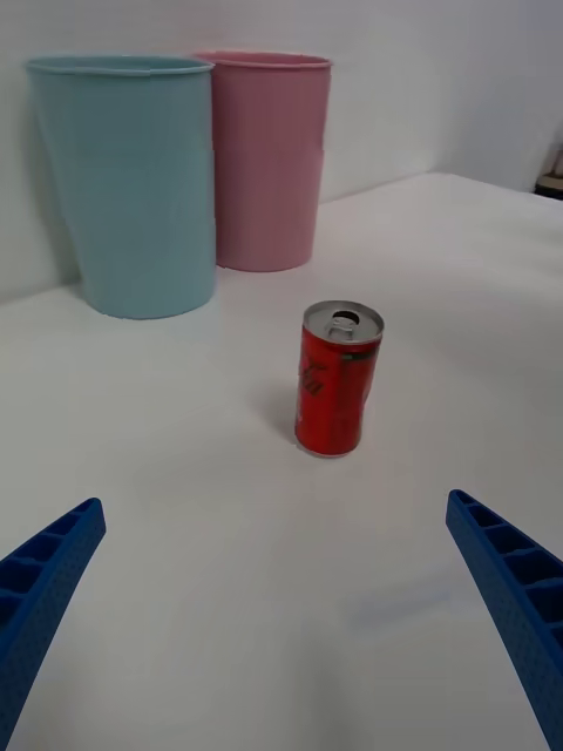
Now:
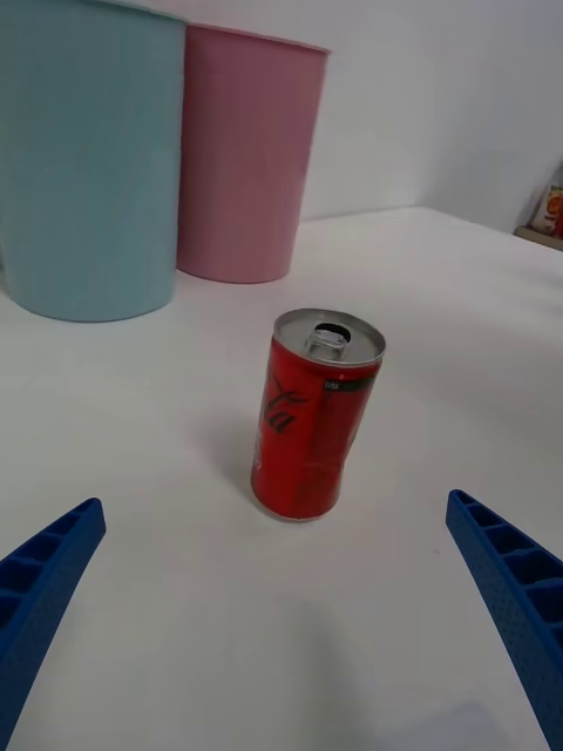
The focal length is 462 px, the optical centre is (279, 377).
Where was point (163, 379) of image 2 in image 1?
[219, 360]
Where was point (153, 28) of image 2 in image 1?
[187, 83]
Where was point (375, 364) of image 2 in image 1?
[378, 339]
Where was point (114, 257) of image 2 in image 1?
[169, 265]
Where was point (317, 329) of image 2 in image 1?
[334, 316]
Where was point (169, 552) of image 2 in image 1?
[242, 482]
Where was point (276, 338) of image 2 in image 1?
[305, 326]
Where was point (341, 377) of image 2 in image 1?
[354, 350]
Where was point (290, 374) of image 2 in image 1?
[317, 352]
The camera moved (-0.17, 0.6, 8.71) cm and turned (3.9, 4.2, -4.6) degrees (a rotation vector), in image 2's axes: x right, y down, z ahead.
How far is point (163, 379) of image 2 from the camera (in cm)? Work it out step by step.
Same point in image 1: (219, 360)
Lens distortion: small
With the camera's turn undone = (219, 360) rotated by (-3.9, -4.2, 4.6) degrees = (185, 385)
Disparity in x = 185 − 163 = 22 px
Pixels from centre = 185 − 279 = -94 px
Depth = (focal length × move right − pixels from centre × move ahead) / disparity = (462 × (-0.17) − (-94) × 8.71) / 22 = (-78.54 − (-818.74)) / 22 = 740.2 / 22 = 33.6 cm
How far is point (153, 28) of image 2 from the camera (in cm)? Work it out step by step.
Same point in image 1: (187, 83)
Lens distortion: small
With the camera's turn undone = (187, 83) rotated by (-3.9, -4.2, 4.6) degrees = (178, 114)
Disparity in y = 114 − 28 = 86 px
Pixels from centre = 114 − 377 = -263 px
Depth = (focal length × move down − pixels from centre × move ahead) / disparity = (462 × 0.6 − (-263) × 8.71) / 86 = (277.2 − (-2290.73)) / 86 = 2567.93 / 86 = 29.9 cm
